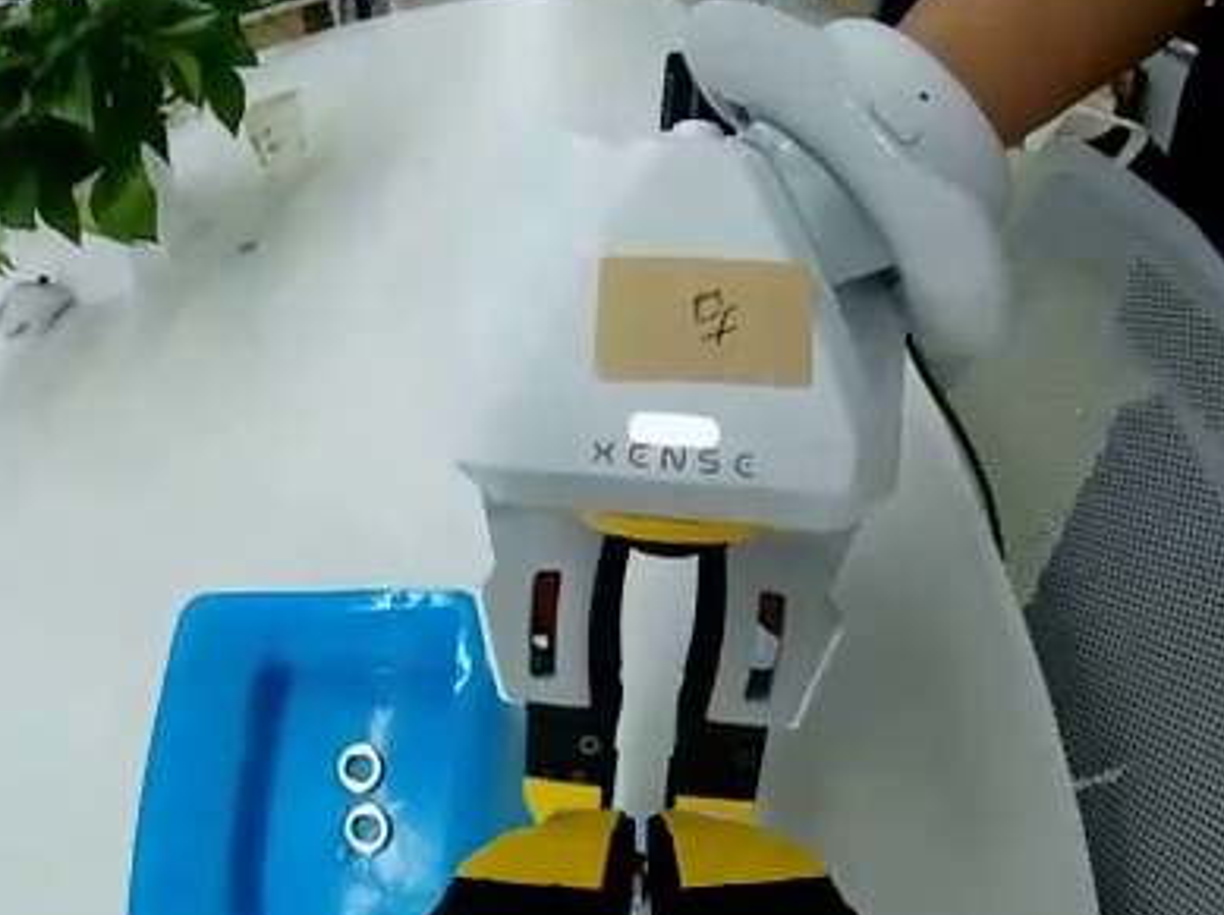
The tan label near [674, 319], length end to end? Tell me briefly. My estimate is 2.5 cm.
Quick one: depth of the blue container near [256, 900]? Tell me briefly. Close to 18.8 cm.
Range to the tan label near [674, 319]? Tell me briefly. It's 7.6 cm away.
